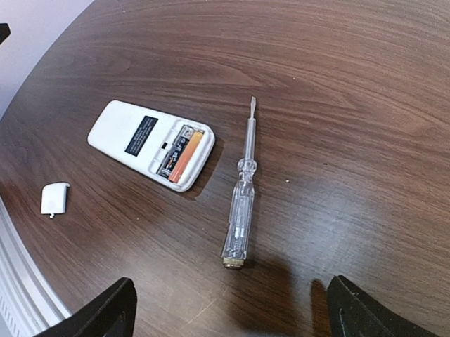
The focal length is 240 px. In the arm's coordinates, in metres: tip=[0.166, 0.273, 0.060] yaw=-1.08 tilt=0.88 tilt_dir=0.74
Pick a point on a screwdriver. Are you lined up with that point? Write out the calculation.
Screwdriver: at (233, 254)
Going straight down, the gripper lands at: (257, 285)
Offset right in the image ≈ -0.012 m
Offset up in the image ≈ 0.020 m
Image right, in the arm's axes = (cos(yaw), sin(yaw)) = (cos(-1.08), sin(-1.08)) = (0.471, -0.882)
Image up, in the arm's axes = (-sin(yaw), cos(yaw)) = (0.882, 0.471)
Move = offset right × image right + offset up × image up = -0.012 × (0.471, -0.882) + 0.020 × (0.882, 0.471) = (0.012, 0.020) m
Target = tip + move = (0.166, 0.273) + (0.012, 0.020) = (0.178, 0.293) m
Distance to move = √(0.012² + 0.020²) = 0.023 m
Lined up (within 0.02 m)? 0.023 ≥ 0.02, so no
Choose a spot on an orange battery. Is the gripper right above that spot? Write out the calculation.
Orange battery: at (188, 152)
Going straight down, the gripper lands at: (257, 285)
Offset right in the image ≈ -0.044 m
Offset up in the image ≈ 0.094 m
Image right, in the arm's axes = (cos(yaw), sin(yaw)) = (cos(-1.08), sin(-1.08)) = (0.471, -0.882)
Image up, in the arm's axes = (-sin(yaw), cos(yaw)) = (0.882, 0.471)
Move = offset right × image right + offset up × image up = -0.044 × (0.471, -0.882) + 0.094 × (0.882, 0.471) = (0.062, 0.083) m
Target = tip + move = (0.166, 0.273) + (0.062, 0.083) = (0.228, 0.356) m
Distance to move = √(0.062² + 0.083²) = 0.104 m
Lined up (within 0.02 m)? 0.104 ≥ 0.02, so no
